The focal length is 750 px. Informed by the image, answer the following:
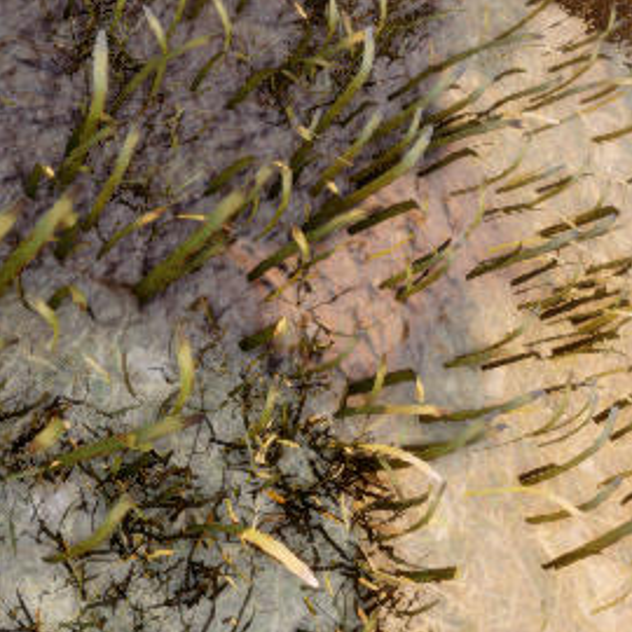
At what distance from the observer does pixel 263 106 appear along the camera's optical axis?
18.1 feet

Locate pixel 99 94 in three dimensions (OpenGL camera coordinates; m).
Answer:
(-1.16, 1.21, -3.93)

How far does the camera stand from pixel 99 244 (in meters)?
4.49

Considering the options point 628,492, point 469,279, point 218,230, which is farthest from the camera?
point 628,492

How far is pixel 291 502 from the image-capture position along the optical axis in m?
4.43

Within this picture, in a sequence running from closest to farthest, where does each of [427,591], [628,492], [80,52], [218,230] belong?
[218,230] → [80,52] → [427,591] → [628,492]

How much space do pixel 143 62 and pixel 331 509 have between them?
10.2ft

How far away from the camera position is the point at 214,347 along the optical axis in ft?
14.4

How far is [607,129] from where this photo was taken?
349 inches

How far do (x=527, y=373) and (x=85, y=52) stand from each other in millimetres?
4572

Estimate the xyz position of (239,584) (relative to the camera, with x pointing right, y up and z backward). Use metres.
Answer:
(-0.39, -1.37, -4.44)

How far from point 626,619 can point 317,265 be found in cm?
360

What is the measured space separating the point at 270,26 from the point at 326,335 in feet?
8.07

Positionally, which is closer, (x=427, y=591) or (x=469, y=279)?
(x=427, y=591)

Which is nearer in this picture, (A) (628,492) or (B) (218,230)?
(B) (218,230)

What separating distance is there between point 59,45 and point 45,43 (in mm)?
271

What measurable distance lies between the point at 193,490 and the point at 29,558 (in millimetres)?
873

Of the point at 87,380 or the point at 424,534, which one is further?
the point at 424,534

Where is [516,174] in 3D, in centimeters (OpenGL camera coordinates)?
(209, 151, -756)

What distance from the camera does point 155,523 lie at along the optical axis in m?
3.91

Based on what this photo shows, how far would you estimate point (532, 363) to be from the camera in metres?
6.92

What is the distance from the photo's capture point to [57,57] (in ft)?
15.7

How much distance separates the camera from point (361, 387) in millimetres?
5005
